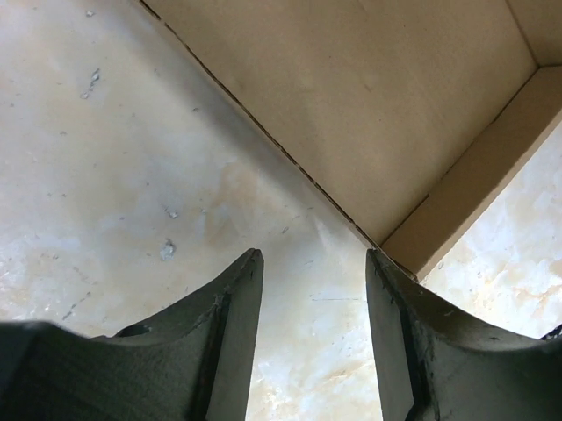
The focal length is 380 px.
the surface at 380,203 distance to camera - 17.5 centimeters
larger camera distance the surface at 228,149 or the surface at 194,393 - the surface at 228,149
depth at the surface at 321,78 - 15.4 centimeters
Euclidean distance the surface at 248,88 to the surface at 196,314 - 9.3 centimeters
